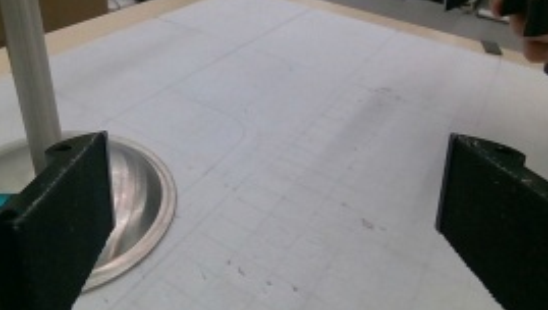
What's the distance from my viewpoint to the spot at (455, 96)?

Approximately 46.1 centimeters.

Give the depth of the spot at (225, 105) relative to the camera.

Somewhere near 38.9 centimeters.

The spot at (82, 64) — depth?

Roughly 41.5 centimeters from the viewpoint.

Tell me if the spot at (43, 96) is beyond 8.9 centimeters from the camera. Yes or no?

yes

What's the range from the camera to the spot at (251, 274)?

24.8 centimeters from the camera.

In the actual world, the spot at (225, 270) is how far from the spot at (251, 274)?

Around 1.5 centimeters, point to point.

